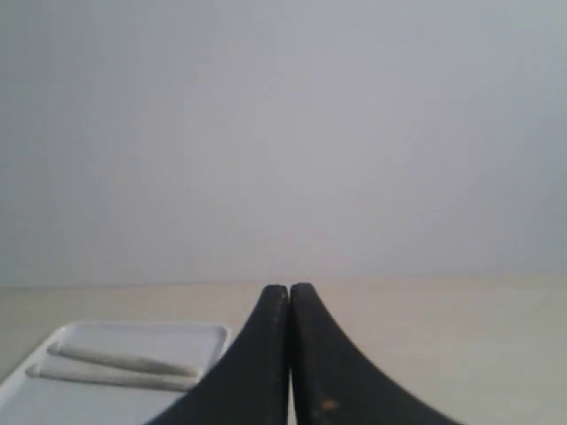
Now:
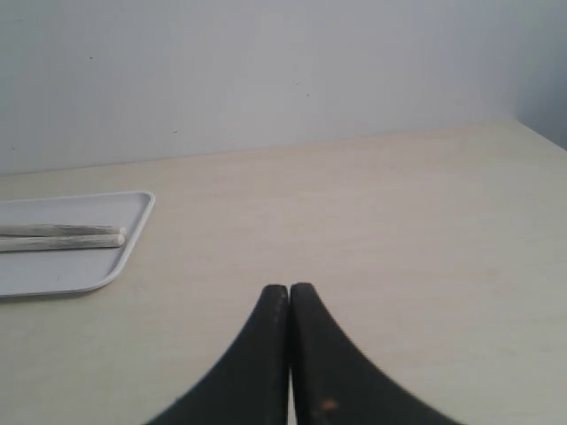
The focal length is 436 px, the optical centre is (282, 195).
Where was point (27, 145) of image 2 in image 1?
[122, 265]
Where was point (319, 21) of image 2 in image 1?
[399, 175]
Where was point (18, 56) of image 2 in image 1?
[128, 191]
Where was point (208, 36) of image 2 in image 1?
[294, 183]
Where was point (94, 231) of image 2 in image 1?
[174, 370]
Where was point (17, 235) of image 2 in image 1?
[104, 364]
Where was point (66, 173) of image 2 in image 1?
[151, 293]
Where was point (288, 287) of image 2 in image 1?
on the gripper
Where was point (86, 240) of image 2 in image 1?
[166, 380]
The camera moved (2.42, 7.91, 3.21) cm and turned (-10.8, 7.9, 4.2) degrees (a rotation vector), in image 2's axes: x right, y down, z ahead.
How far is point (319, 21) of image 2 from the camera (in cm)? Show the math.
In image 1: (399, 175)
Lens distortion: small
Without the rotation = (399, 175) rotated by (10.8, -7.9, -4.2) degrees = (334, 86)
Parallax in y = 86 − 21 = 65 px
Pixels from centre = 86 − 195 = -109 px
Depth = (focal length × move down − pixels from centre × move ahead) / parallax = (436 × 7.91 − (-109) × 3.21) / 65 = (3448.76 − (-349.89)) / 65 = 3798.65 / 65 = 58.4 cm
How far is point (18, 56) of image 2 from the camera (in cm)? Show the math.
In image 1: (128, 191)
Lens distortion: small
Without the rotation = (128, 191) rotated by (10.8, -7.9, -4.2) degrees = (50, 119)
Parallax in y = 119 − 56 = 63 px
Pixels from centre = 119 − 195 = -76 px
Depth = (focal length × move down − pixels from centre × move ahead) / parallax = (436 × 7.91 − (-76) × 3.21) / 63 = (3448.76 − (-243.96)) / 63 = 3692.72 / 63 = 58.6 cm
